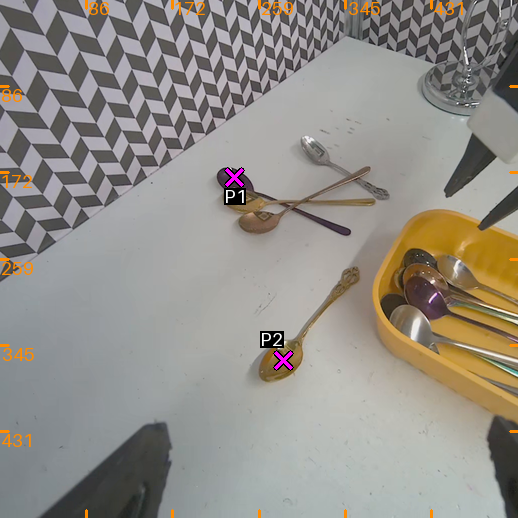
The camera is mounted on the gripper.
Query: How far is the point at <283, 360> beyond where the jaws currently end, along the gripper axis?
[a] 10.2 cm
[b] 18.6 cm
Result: [b] 18.6 cm
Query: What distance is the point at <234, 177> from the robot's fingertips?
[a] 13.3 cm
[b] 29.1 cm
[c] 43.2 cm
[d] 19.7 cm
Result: [c] 43.2 cm
